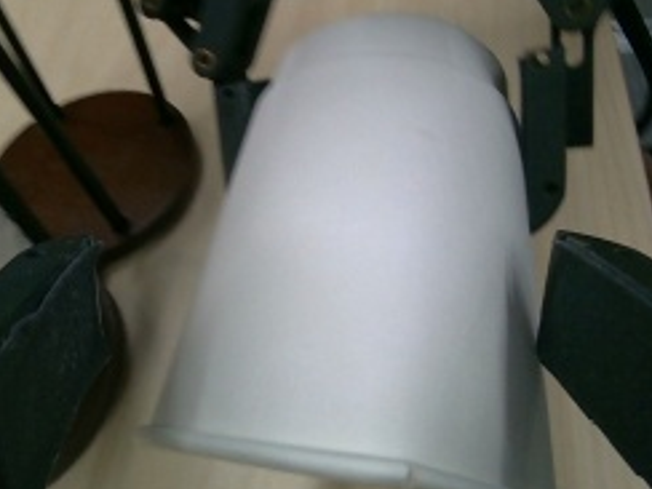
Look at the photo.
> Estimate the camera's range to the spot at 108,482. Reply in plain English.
The distance from the camera to the spot at 108,482 is 20 cm.
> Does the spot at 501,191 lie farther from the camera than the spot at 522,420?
yes
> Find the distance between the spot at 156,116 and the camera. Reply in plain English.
Relative to the camera, the spot at 156,116 sits at a depth of 29 cm.
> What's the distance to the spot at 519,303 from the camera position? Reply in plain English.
From the viewpoint of this photo, the spot at 519,303 is 10 cm away.
